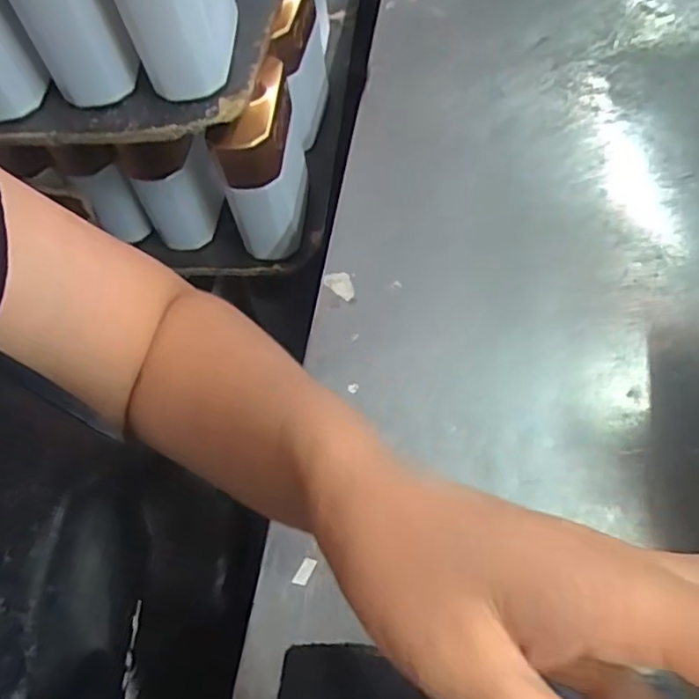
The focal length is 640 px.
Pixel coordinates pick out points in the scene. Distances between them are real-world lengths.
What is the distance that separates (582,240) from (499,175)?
2.96 inches

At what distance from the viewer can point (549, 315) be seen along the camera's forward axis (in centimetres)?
39.5

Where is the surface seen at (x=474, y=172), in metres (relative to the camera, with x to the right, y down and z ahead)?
(0.088, -0.125, 0.453)

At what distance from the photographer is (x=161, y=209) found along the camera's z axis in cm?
56.2

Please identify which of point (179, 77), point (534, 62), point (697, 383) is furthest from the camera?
point (534, 62)

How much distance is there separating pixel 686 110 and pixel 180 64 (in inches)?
13.76

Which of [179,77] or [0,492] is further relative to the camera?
[179,77]

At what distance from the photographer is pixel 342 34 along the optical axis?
704 millimetres

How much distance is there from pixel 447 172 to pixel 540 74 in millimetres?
114

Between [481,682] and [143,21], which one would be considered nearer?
[481,682]

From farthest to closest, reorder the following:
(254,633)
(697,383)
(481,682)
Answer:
(697,383) > (254,633) > (481,682)

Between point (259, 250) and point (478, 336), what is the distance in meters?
0.26

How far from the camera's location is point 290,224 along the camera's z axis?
1.859ft

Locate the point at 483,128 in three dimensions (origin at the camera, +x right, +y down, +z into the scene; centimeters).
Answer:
(9.6, -15.8, 45.8)

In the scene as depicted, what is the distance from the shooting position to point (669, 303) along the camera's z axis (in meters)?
0.39

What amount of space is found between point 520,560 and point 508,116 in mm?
386

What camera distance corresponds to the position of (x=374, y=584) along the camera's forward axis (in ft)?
0.53

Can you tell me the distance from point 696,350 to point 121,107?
41.3cm

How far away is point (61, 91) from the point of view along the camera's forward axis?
0.44 metres

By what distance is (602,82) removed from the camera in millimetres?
473

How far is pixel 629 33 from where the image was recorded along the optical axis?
0.49 meters

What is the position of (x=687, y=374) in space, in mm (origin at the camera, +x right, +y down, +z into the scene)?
(198, 15, 377)

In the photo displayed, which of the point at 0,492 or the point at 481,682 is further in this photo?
the point at 0,492
